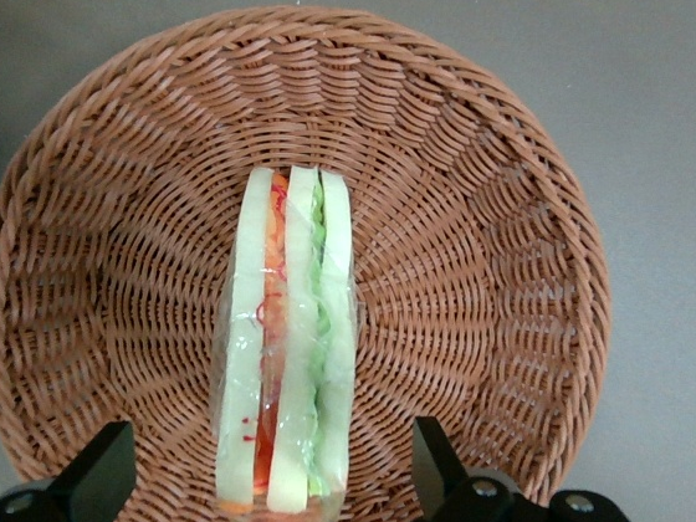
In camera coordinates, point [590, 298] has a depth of 8.6 inches.
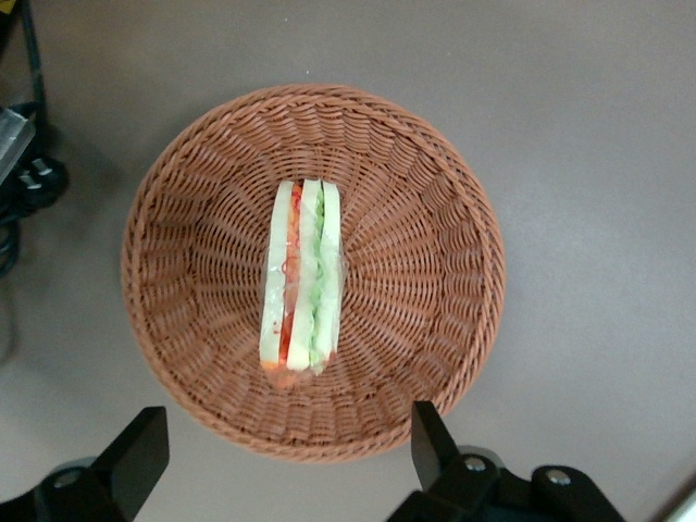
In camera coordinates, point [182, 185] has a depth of 12.9 inches.
